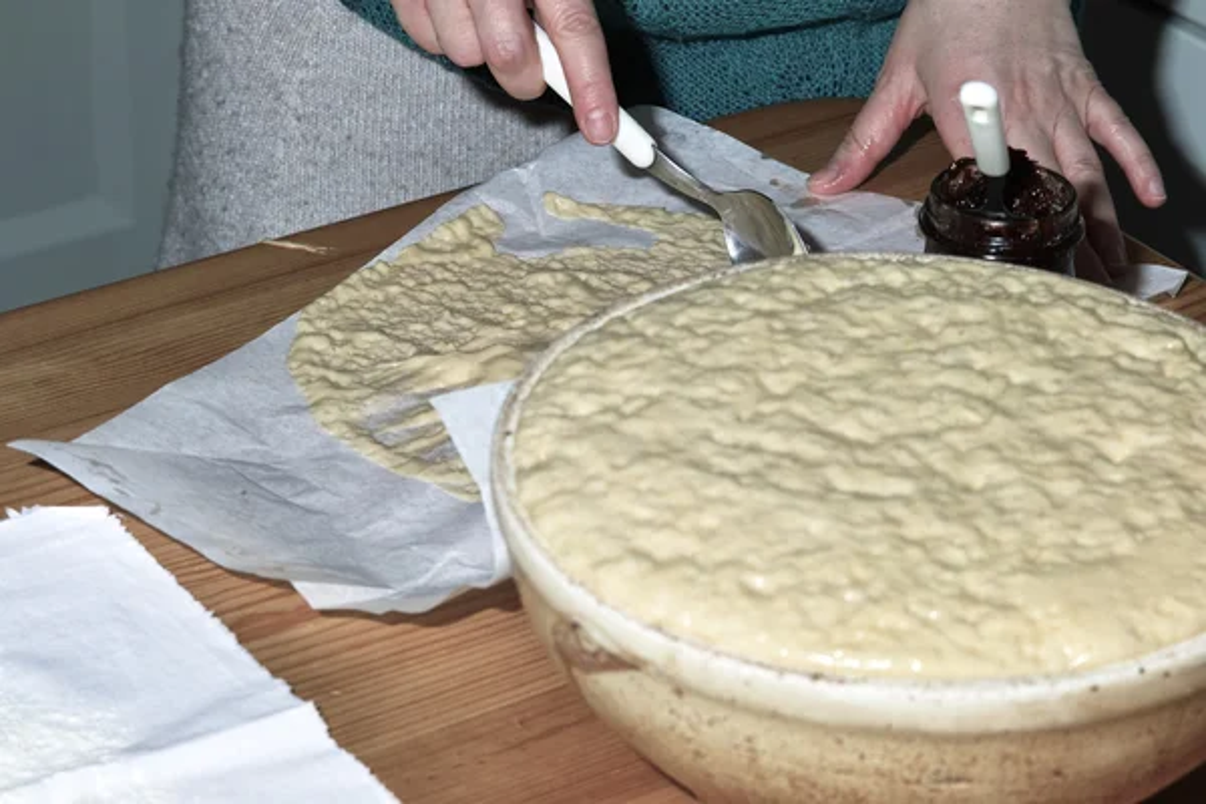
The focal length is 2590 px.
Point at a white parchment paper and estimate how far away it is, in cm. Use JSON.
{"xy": [350, 503], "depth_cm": 113.2}
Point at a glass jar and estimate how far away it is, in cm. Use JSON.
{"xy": [1012, 230], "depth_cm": 114.0}
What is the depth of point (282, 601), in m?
1.082
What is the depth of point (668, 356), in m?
0.982
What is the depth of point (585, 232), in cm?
133.6
